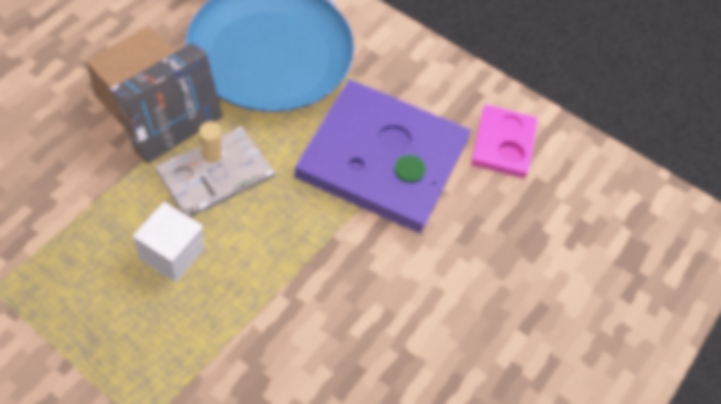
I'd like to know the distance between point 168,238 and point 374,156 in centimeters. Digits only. 25.5
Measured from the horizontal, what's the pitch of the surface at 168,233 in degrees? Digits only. 0
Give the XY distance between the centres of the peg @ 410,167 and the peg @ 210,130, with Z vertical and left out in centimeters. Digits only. 22.3
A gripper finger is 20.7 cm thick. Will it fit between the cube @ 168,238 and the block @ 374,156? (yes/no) no
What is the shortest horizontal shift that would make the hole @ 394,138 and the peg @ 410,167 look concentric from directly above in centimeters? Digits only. 4.6
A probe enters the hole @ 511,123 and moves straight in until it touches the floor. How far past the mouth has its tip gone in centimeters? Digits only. 0.5
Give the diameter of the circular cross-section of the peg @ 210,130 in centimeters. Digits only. 2.3
